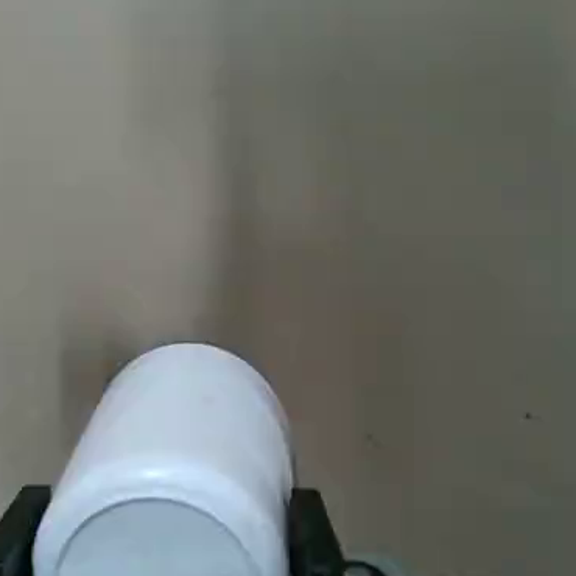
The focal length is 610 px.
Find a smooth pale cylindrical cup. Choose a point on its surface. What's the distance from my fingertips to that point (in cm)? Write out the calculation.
Where the fingertips would meet: at (173, 514), depth ≈ 15.6 cm
Smooth pale cylindrical cup: at (162, 558), depth ≈ 12.5 cm
Ahead = object depth - fingertip depth = 12.5 - 15.6 = -3.1 cm
Right of the fingertips ≈ -0.1 cm
Down from the fingertips ≈ -0.1 cm
Total distance = √(ahead² + right² + down²) = √((-3.1)² + (-0.1)² + (-0.1)²) = 3.1 cm
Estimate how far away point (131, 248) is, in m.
0.201
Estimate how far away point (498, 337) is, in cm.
19.6
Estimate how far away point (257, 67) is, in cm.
19.3
